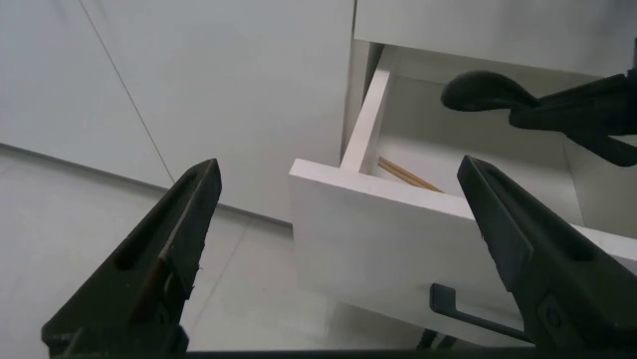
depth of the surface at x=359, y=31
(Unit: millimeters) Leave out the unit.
374
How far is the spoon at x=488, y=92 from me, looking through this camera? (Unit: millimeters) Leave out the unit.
248
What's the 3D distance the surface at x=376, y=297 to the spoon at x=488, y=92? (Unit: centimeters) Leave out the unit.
23.4
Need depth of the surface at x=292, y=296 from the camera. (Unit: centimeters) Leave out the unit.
80.9
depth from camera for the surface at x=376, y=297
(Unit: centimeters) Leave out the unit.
35.6
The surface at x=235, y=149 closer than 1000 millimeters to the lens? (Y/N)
Y
